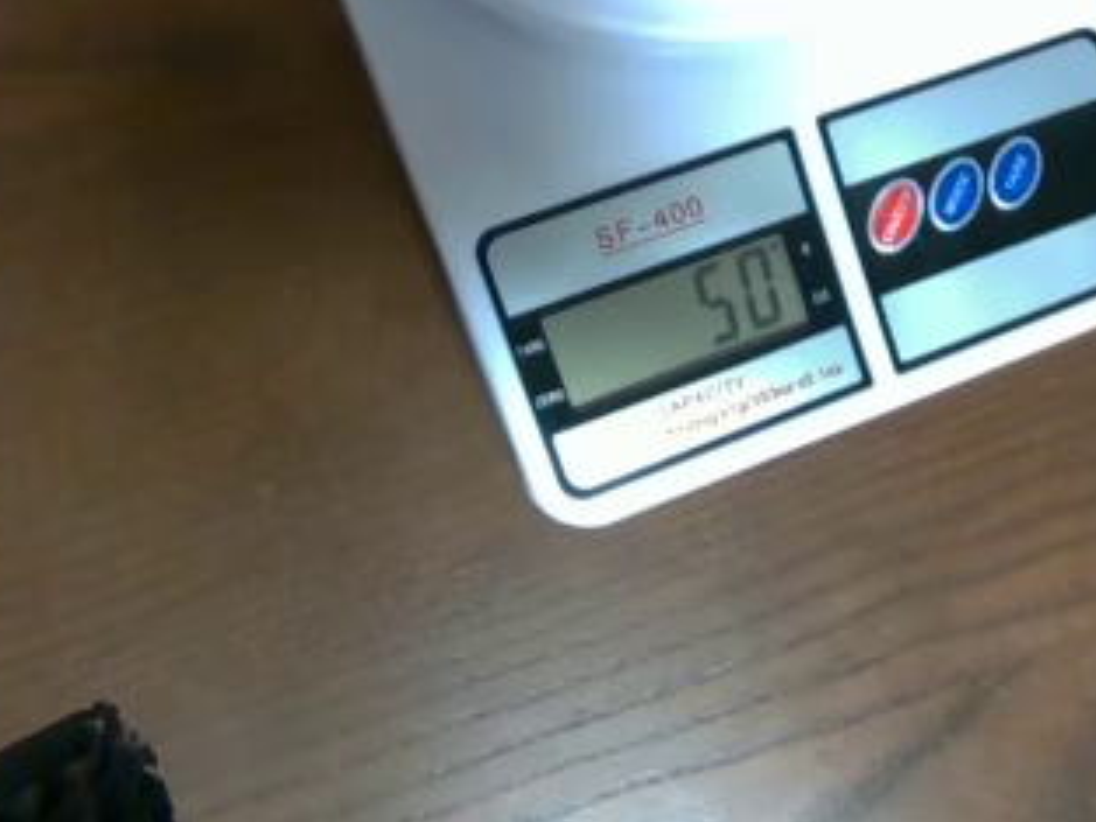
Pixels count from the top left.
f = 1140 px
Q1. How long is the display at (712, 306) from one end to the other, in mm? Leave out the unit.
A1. 50

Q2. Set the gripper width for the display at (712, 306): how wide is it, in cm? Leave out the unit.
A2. 1.9

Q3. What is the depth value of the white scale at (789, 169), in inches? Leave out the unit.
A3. 9.0

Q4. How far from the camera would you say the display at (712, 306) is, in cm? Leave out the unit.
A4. 22.7

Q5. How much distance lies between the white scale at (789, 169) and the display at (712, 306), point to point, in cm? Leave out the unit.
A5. 3.2

